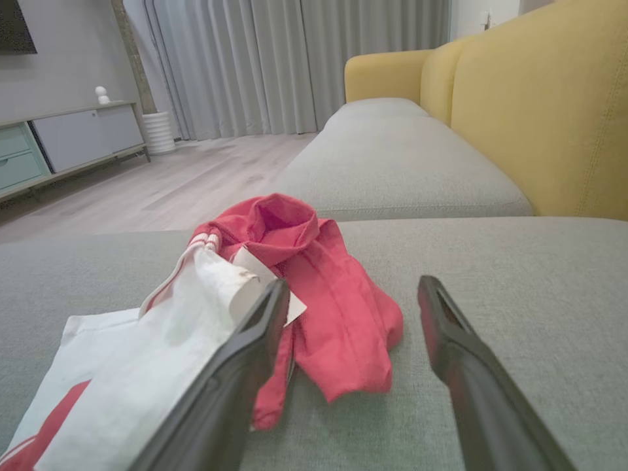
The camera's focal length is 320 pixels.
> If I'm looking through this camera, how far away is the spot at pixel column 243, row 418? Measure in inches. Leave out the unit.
2.8
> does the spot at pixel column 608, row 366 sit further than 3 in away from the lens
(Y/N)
Y.
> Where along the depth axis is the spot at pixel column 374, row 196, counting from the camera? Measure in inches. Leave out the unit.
23.7
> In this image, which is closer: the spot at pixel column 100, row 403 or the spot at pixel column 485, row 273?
spot at pixel column 100, row 403
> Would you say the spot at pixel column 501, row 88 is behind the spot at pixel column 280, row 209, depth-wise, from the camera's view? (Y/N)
Y.
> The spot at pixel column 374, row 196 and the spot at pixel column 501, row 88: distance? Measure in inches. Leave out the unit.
20.6
